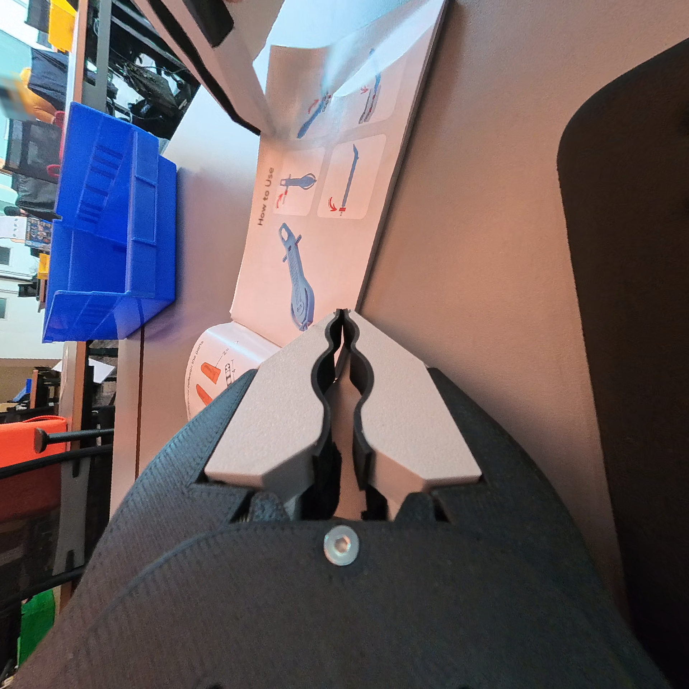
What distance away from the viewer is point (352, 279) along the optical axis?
15.5 centimetres

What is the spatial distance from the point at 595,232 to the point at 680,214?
1.6 centimetres

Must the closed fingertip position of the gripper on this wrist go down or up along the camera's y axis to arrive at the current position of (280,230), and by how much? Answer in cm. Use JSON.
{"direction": "up", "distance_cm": 6.5}

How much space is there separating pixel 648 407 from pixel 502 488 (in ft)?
0.15

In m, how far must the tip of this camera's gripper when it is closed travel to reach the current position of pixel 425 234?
0.05

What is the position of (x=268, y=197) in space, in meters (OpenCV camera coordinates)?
(-0.056, -0.109, 0.215)

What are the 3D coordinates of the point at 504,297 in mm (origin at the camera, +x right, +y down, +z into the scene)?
(59, -17, 108)

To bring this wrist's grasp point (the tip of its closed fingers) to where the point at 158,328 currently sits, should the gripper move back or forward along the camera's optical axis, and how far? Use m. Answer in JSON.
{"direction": "forward", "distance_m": 0.240}

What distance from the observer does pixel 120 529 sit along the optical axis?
55 millimetres

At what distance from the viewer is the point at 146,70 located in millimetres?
2371

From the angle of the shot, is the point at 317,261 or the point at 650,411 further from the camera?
the point at 317,261

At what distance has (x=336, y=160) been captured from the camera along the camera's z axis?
0.559ft

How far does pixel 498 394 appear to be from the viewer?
0.350 feet

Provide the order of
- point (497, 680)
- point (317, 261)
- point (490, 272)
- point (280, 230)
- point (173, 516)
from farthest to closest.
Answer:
1. point (280, 230)
2. point (317, 261)
3. point (490, 272)
4. point (173, 516)
5. point (497, 680)

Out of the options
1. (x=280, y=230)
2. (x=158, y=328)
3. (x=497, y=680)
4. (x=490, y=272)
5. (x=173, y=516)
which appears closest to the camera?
(x=497, y=680)

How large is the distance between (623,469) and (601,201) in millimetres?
73

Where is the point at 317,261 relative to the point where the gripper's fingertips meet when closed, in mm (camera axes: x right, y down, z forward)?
(-16, -35, 23)

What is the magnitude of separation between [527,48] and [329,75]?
4.75 inches

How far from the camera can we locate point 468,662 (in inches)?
1.49

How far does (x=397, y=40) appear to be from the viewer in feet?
0.48

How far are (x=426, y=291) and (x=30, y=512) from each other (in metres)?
1.56

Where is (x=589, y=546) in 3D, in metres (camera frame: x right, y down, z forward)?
(0.074, 0.061, 0.087)

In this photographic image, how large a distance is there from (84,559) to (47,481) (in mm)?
343

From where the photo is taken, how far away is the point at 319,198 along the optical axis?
178mm

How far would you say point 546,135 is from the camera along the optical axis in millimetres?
101

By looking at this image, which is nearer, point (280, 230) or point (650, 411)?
point (650, 411)

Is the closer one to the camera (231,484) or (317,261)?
(231,484)
